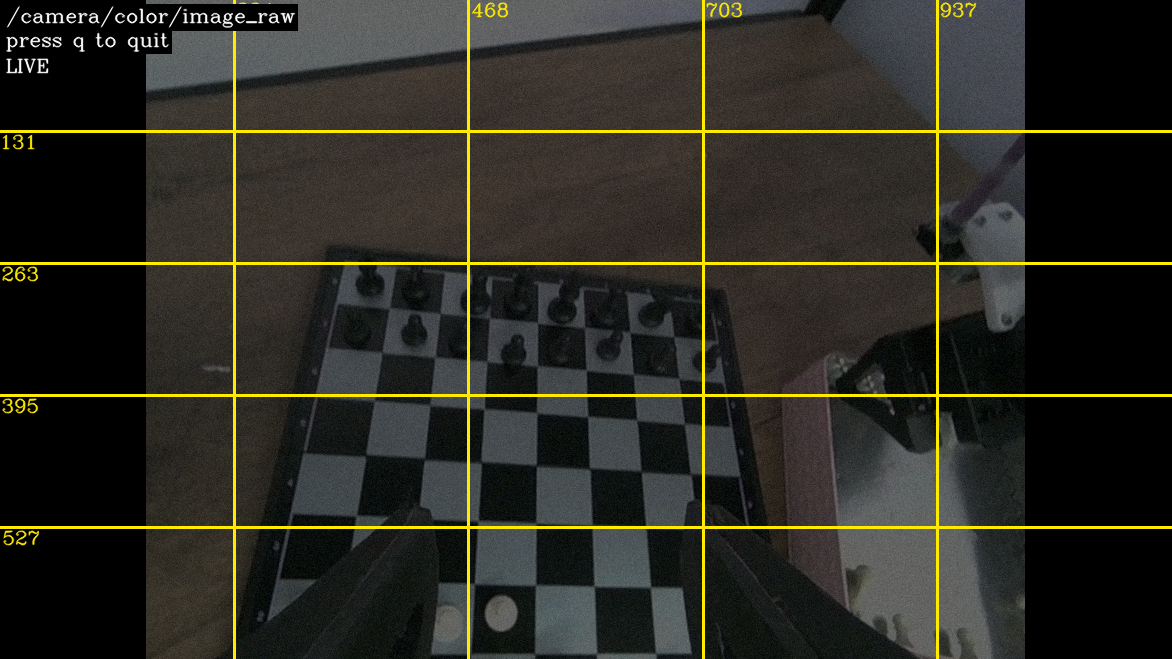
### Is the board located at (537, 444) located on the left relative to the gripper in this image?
Yes.

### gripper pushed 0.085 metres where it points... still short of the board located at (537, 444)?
Yes.

